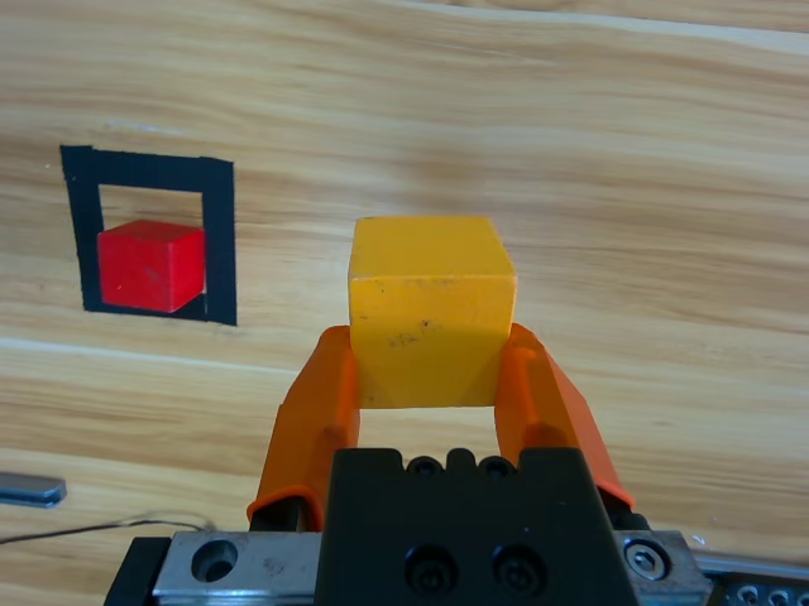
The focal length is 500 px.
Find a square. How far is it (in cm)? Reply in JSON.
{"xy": [216, 240], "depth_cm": 29.6}
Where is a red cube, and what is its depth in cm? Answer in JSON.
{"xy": [151, 264], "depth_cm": 26.3}
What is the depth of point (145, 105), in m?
0.27
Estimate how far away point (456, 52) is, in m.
0.25
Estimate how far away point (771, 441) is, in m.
0.33
